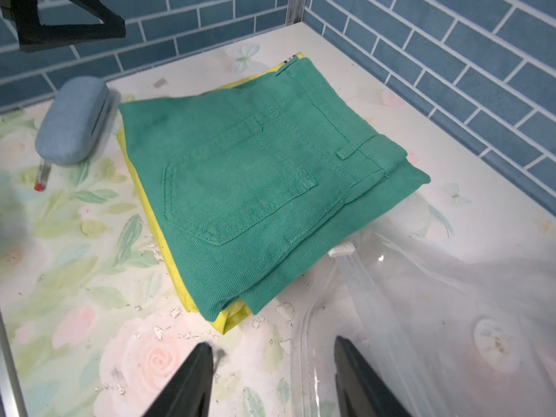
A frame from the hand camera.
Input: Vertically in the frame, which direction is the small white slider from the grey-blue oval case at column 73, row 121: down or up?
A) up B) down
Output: B
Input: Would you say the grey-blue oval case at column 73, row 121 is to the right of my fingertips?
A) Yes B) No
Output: B
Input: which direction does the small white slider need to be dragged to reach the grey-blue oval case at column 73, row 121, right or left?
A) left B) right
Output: A
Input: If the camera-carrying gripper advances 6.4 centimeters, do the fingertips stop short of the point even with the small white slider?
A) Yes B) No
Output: A
